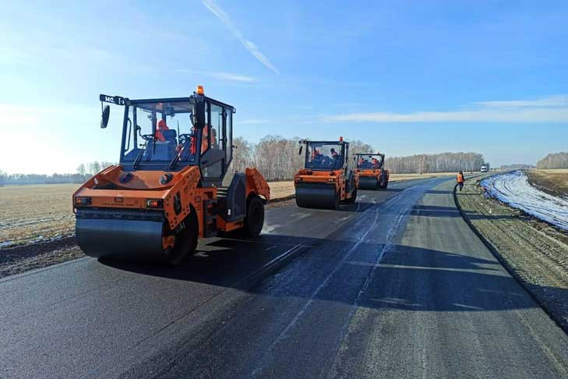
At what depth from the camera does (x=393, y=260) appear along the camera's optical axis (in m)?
6.59

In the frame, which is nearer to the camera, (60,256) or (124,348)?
(124,348)

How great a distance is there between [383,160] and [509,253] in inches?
776

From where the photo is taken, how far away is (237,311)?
4176 mm

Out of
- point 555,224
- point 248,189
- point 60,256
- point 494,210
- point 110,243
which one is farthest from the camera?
point 494,210

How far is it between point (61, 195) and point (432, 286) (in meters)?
42.2

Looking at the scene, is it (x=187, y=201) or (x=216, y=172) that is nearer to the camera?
(x=187, y=201)

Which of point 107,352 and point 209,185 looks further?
point 209,185

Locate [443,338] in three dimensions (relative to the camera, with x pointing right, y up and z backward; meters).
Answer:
(1.54, -1.43, -3.63)

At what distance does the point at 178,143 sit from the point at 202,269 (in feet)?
7.54

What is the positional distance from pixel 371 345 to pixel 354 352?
229 mm

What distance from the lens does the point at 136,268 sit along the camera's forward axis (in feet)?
18.6

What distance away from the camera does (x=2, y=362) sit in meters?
3.05

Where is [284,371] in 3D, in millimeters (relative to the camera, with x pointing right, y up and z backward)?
(6, -1438, -2979)

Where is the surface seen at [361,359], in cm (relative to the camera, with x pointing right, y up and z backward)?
(66, -144, -321)

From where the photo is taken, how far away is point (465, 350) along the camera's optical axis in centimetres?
340

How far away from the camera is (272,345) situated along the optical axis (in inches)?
134

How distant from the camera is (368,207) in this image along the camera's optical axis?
608 inches

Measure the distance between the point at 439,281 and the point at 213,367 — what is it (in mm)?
3682

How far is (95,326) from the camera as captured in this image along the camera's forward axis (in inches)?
147

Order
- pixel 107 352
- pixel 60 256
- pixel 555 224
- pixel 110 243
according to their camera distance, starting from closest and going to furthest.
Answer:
pixel 107 352, pixel 110 243, pixel 60 256, pixel 555 224

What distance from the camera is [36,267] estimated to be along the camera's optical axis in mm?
5648

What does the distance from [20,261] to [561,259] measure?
9332 millimetres
